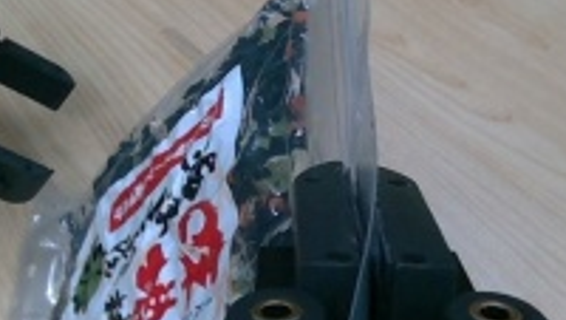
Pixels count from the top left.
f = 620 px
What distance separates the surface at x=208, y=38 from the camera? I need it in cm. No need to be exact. about 38cm
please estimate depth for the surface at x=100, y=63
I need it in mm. about 375mm
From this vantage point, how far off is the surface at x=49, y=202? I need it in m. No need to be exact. about 0.32m
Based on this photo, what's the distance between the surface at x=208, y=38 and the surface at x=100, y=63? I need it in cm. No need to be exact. about 7cm
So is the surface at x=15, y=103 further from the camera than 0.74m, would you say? no
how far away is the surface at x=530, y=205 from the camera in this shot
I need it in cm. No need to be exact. about 29cm
